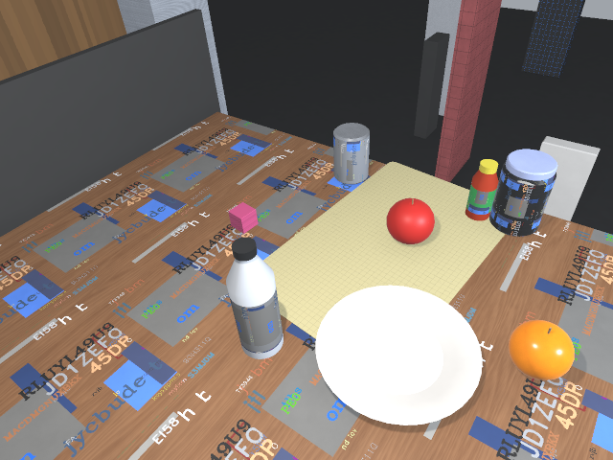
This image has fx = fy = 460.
1. How distant is the cube at <243, 218> from the plate at <398, 355>?
1) 98.0 cm
2) 37.9 cm
3) 60.9 cm
4) 23.5 cm
2
2. I want to know how far the spot at pixel <580, 443> is from the camera.
1) 54.9 cm
2) 18.9 cm
3) 32.2 cm
4) 11.1 cm
1
3. Please tell me the depth of the plate at <398, 355> as seen from the camera.
1) 64.9 cm
2) 101.0 cm
3) 41.7 cm
4) 26.8 cm
1
4. Estimate the distance that separates the bottle at <483, 191> and the spot at pixel <39, 74>.
1) 119.7 cm
2) 85.0 cm
2
5. Is the separation between the spot at pixel <306, 422> and the camera under 80 cm?
1) Yes
2) No
1
6. Compute the depth of the bottle at <483, 191> in camera coordinates.
1) 148.5 cm
2) 82.0 cm
2
